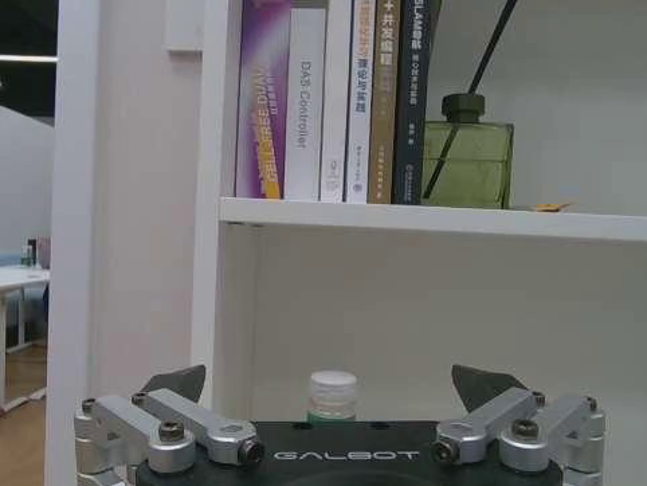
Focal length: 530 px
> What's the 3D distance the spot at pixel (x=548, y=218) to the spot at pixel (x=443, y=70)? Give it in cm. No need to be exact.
Straight line: 30 cm.
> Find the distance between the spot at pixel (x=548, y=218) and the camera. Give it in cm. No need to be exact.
40 cm.
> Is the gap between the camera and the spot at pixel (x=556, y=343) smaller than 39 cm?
no
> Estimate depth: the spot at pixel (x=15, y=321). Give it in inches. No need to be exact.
It's 156 in away.
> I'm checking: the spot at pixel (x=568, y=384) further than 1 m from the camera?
no
